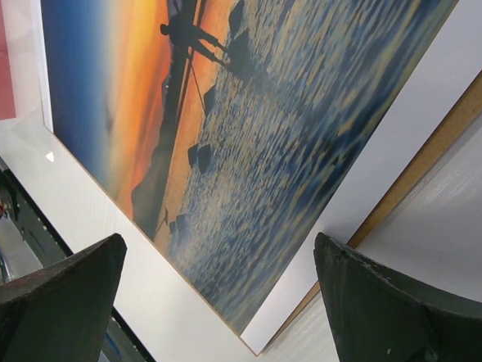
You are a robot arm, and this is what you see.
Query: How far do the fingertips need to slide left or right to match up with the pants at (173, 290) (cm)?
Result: I can't find the pants in this picture.
Query: Locate the brown backing board and estimate the distance from the camera (cm).
Result: (429, 156), 11.6 centimetres
